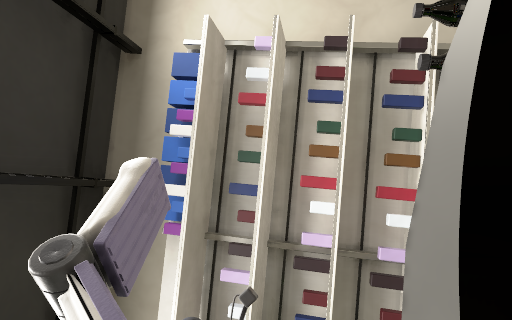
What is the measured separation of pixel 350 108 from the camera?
135.97 inches

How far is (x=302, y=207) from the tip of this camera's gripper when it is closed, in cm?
337.7

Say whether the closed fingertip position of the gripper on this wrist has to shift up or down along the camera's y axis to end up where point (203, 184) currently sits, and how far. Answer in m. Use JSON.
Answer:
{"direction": "down", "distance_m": 0.221}

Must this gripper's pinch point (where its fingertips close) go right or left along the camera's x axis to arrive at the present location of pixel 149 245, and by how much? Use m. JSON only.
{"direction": "left", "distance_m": 0.050}

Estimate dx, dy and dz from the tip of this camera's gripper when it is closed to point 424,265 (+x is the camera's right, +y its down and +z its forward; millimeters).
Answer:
(-2, -1, -113)

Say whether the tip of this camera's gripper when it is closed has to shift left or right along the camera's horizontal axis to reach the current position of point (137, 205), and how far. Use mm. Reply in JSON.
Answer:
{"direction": "left", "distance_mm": 51}

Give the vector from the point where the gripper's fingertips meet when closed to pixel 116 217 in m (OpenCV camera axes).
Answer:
(-0.054, 0.010, -0.029)

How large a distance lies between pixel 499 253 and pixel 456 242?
12mm

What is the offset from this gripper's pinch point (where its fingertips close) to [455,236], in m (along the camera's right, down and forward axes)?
(-0.002, -0.004, -0.118)

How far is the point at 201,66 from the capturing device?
10.103 feet

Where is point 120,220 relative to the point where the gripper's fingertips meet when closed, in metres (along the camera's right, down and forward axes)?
(-0.053, 0.010, -0.029)

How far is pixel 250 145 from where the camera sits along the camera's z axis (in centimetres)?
360.3

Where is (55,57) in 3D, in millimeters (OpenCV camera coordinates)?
(-1985, -1015, 3523)

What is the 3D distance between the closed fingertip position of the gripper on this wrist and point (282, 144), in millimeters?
3422

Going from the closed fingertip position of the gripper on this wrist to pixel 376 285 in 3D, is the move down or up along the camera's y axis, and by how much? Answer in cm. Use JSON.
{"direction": "down", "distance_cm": 99.7}

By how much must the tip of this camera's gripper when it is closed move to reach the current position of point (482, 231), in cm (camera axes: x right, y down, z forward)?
(0.4, -0.3, -11.0)

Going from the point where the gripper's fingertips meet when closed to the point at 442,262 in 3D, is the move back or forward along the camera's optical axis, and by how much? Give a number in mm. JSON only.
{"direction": "back", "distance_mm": 117}

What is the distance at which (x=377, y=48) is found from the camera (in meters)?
3.338
